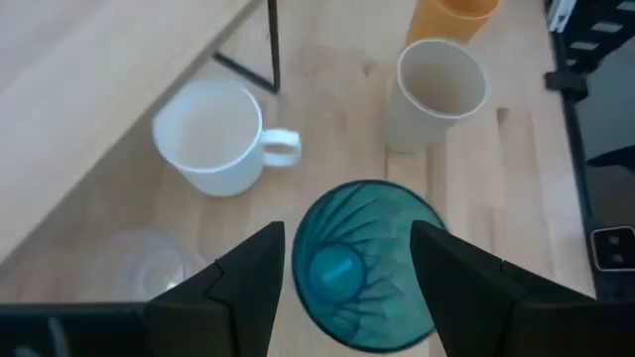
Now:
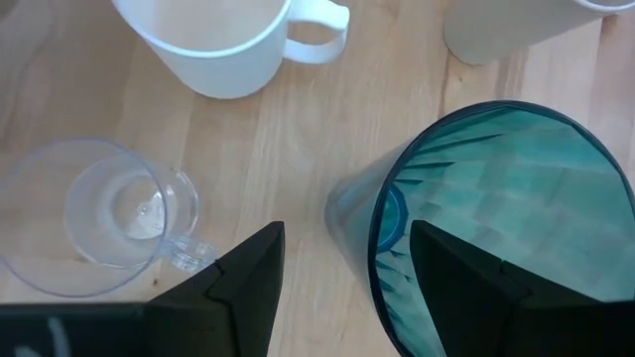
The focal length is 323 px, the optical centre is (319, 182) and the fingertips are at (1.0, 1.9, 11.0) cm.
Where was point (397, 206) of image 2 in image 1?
[359, 263]
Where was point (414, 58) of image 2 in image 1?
[360, 153]
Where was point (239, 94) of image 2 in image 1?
[235, 192]
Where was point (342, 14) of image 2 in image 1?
[294, 137]
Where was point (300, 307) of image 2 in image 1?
[289, 356]
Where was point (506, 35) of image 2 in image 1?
[415, 133]
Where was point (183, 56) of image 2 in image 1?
[196, 173]
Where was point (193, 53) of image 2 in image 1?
[202, 170]
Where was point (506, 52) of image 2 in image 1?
[421, 143]
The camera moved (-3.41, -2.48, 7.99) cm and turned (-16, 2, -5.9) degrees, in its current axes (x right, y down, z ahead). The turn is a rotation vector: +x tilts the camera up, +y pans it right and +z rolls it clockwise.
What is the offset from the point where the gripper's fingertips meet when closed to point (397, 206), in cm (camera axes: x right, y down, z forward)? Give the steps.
Same point in image 1: (359, 263)
Lens distortion: small
Without the rotation = (359, 263) rotated by (16, -2, 5.9) degrees = (343, 174)
Disparity in x = 343 − 397 = -54 px
Pixels from centre = 343 − 319 = 24 px
Depth = (focal length × move right − pixels from centre × move ahead) ÷ disparity = (323 × (-3.41) − 24 × 7.99) ÷ (-54) = (-1101.43 − 191.76) ÷ (-54) = -1293.19 ÷ (-54) = 23.9 cm
Right of the camera = (x − centre x) × depth ÷ focal length = (397 − 319) × 23.9 ÷ 323 = 5.8 cm
Down from the camera = (y − centre y) × depth ÷ focal length = (206 − 182) × 23.9 ÷ 323 = 1.8 cm
From the fingertips = (right, down, depth) − fingertips = (5.8, 1.8, 23.9) − (1.0, 1.9, 11.0) = (4.8, -0.1, 12.9) cm
Between the fingers? no
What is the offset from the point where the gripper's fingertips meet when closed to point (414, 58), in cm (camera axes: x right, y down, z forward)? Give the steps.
Same point in image 1: (360, 153)
Lens distortion: small
Without the rotation = (360, 153) rotated by (16, -2, 5.9) degrees = (359, 62)
Disparity in x = 359 − 414 = -55 px
Pixels from centre = 359 − 319 = 40 px
Depth = (focal length × move right − pixels from centre × move ahead) ÷ disparity = (323 × (-3.41) − 40 × 7.99) ÷ (-55) = (-1101.43 − 319.6) ÷ (-55) = -1421.03 ÷ (-55) = 25.8 cm
Right of the camera = (x − centre x) × depth ÷ focal length = (414 − 319) × 25.8 ÷ 323 = 7.6 cm
Down from the camera = (y − centre y) × depth ÷ focal length = (58 − 182) × 25.8 ÷ 323 = -9.9 cm
From the fingertips = (right, down, depth) − fingertips = (7.6, -9.9, 25.8) − (1.0, 1.9, 11.0) = (6.6, -11.8, 14.8) cm
Between the fingers? no
